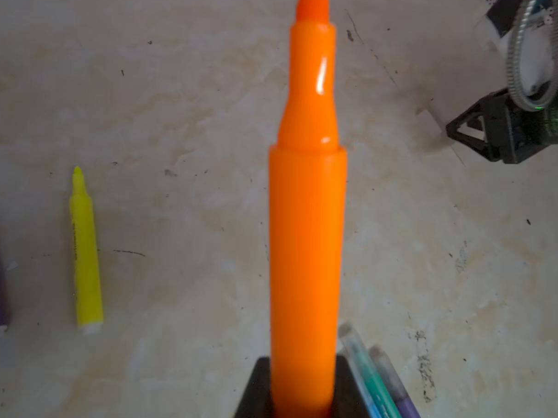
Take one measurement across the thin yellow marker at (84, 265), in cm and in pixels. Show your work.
Real span ≈ 11.9 cm
Edges: (77, 167), (90, 327)
Span in pixels = √((90 - 77)² + (327 - 167)²) = 161 px
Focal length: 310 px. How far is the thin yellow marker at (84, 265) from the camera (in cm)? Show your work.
Distance = focal length · real span / span in pixels = 310 · 11.9 / 161 = 22.9 cm
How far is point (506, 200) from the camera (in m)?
0.41
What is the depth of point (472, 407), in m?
0.29
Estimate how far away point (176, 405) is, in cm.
22.1
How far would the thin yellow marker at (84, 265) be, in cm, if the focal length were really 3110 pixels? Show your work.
Distance = focal length · real span / span in pixels = 3110 · 11.9 / 161 = 229.9 cm
